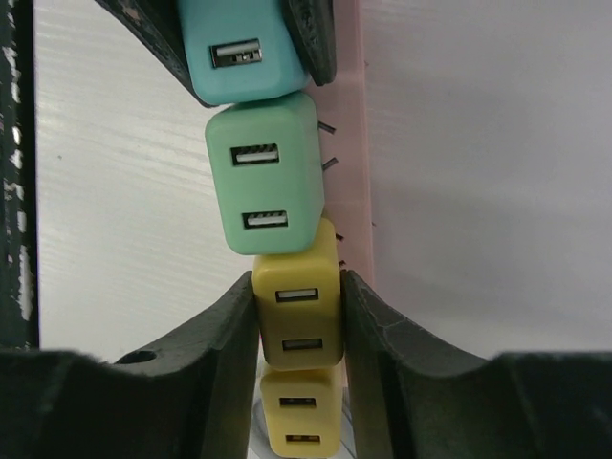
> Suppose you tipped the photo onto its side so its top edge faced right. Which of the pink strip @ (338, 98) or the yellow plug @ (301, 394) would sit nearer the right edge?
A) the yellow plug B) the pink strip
B) the pink strip
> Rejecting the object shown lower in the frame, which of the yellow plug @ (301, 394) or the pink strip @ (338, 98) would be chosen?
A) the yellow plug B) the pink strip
B) the pink strip
